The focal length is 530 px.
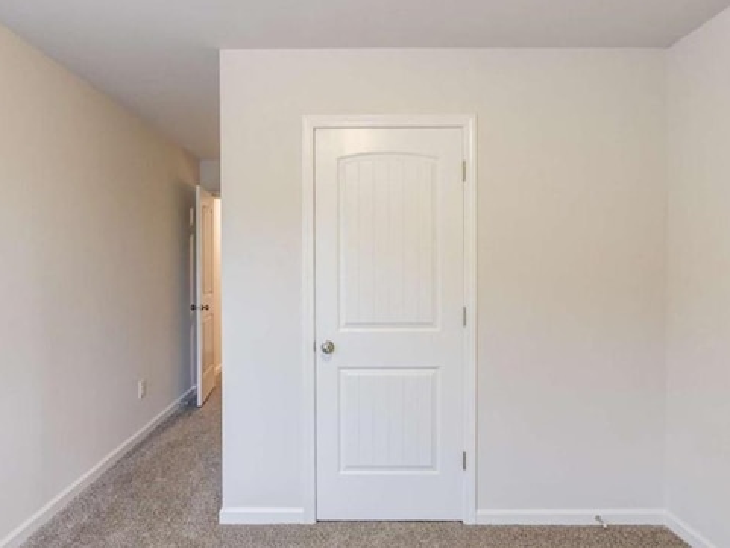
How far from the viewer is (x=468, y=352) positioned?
8.37 ft

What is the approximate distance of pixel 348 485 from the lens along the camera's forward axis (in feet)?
8.45

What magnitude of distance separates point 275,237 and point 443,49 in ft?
3.94

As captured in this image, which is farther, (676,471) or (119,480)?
(119,480)

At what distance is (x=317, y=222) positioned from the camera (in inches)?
99.6

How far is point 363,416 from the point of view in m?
2.58

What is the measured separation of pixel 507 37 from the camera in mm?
2386

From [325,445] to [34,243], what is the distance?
170cm

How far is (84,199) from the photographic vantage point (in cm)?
294

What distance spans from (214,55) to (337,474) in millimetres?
2130

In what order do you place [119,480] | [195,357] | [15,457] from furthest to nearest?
[195,357] > [119,480] > [15,457]

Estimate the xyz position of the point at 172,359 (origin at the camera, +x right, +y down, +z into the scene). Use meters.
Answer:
(-1.61, 0.71, 4.34)

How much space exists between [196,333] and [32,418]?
2.11 meters

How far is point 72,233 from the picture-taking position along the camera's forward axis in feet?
9.22

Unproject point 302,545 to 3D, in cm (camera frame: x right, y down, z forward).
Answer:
(-28, 122, 235)

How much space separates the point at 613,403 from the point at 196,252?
133 inches

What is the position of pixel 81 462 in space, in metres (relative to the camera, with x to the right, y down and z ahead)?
(-1.58, 1.04, 2.87)

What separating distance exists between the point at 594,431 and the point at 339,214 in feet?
5.29

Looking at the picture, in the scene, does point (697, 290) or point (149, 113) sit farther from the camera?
point (149, 113)

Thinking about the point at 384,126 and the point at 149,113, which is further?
the point at 149,113

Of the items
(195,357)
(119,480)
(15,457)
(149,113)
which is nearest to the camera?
(15,457)

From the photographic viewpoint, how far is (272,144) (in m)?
2.50

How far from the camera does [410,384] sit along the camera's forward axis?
257 cm
